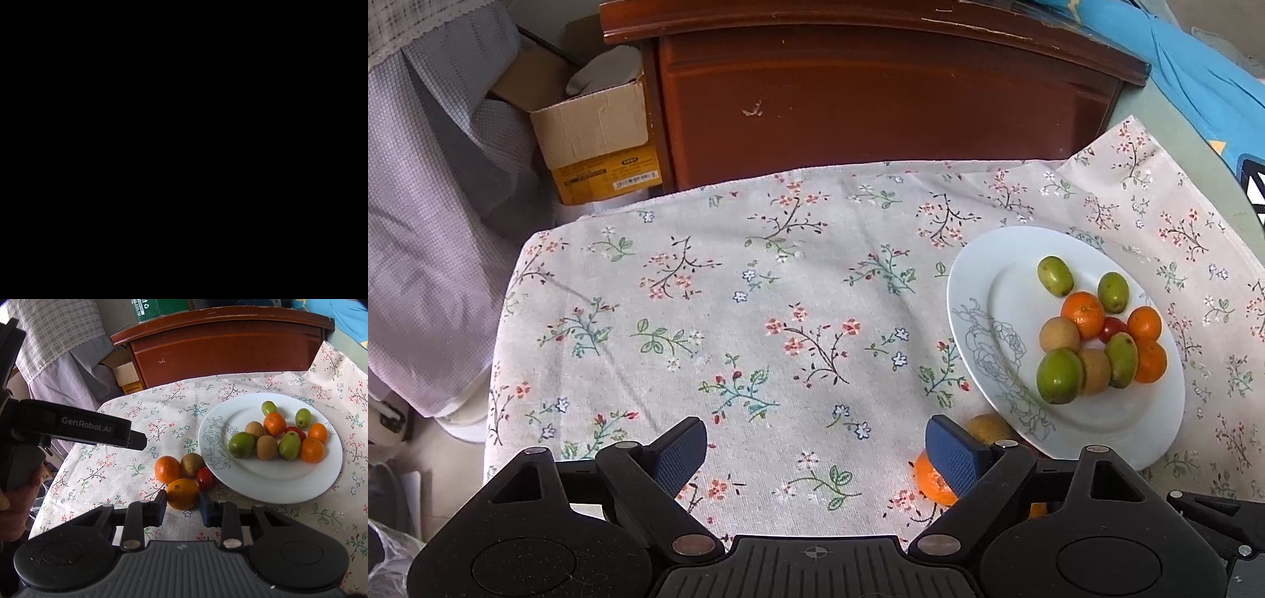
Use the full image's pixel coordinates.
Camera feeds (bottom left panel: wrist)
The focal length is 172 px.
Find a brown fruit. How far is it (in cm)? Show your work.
Position in the image: (192, 464)
Endpoints: (183, 474), (199, 454)
Span in the image = sqrt((199 - 183)^2 + (474 - 454)^2) = 26 px
Actual span ≈ 3.0 cm
Depth = focal length * actual span / span in the image = 172 * 3.0 / 26 = 19.8 cm
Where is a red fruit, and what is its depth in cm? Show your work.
Position in the image: (205, 478)
Endpoints: (202, 466), (209, 489)
Span in the image = sqrt((209 - 202)^2 + (489 - 466)^2) = 24 px
Actual span ≈ 2.7 cm
Depth = focal length * actual span / span in the image = 172 * 2.7 / 24 = 19.4 cm
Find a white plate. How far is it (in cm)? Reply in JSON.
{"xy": [271, 483], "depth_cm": 16.4}
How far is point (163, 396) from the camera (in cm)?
36.4
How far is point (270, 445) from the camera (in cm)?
17.6
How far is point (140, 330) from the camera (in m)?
0.276
